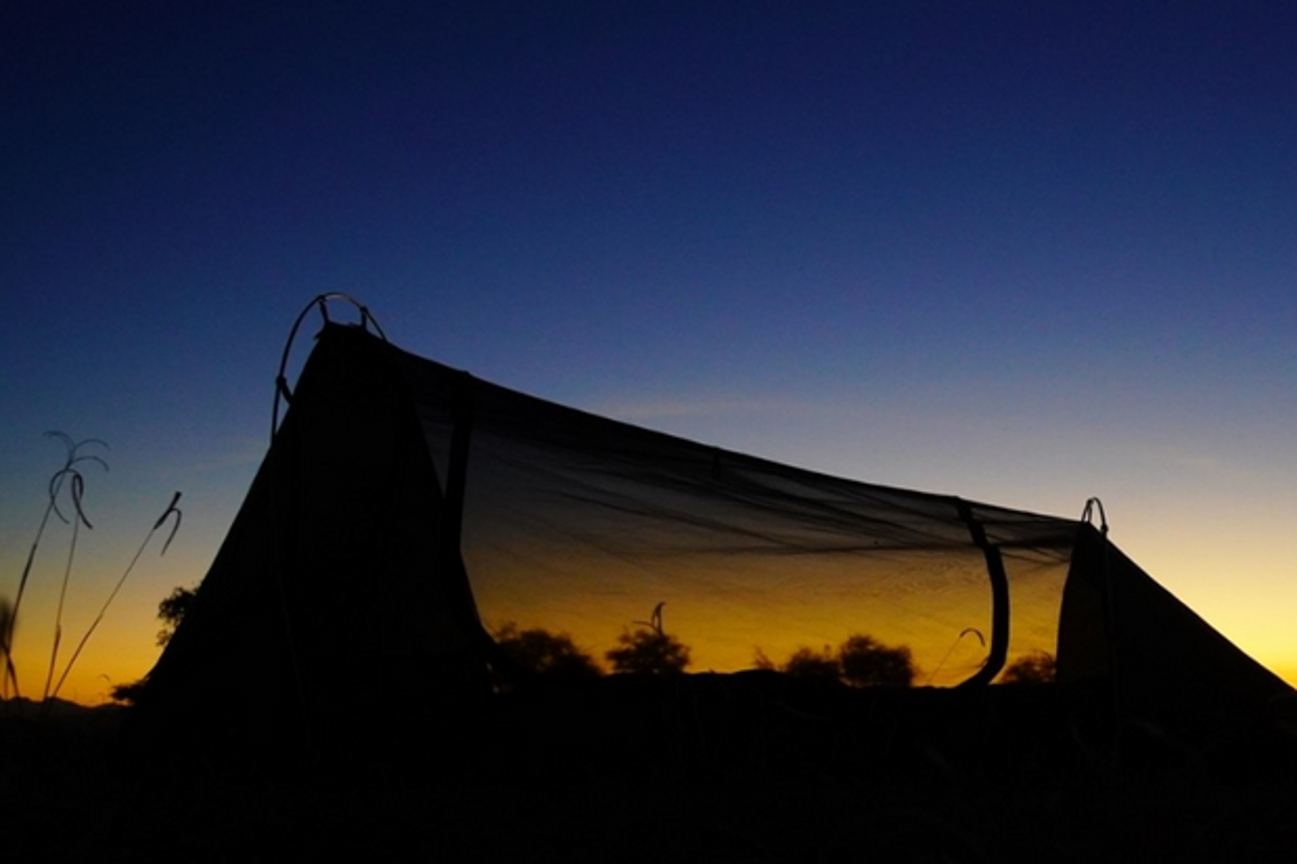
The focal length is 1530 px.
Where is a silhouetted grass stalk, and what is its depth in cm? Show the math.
Pixel: (118, 588)
Edge pixels: (47, 695), (178, 492)
Apparent span = √((178 − 47)² + (695 − 492)²) = 242 px
True span ≈ 40.2 cm
Depth = focal length × true span ÷ apparent span = 1530 × 40.2 ÷ 242 = 254.2 cm
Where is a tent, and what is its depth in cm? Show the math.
Pixel: (628, 567)
Edge pixels: (235, 534), (1289, 693)
Apparent span = √((1289 − 235)² + (693 − 534)²) = 1066 px
True span ≈ 227.5 cm
Depth = focal length × true span ÷ apparent span = 1530 × 227.5 ÷ 1066 = 326.5 cm
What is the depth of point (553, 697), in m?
3.046
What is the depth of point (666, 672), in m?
3.136
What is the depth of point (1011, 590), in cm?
359.6
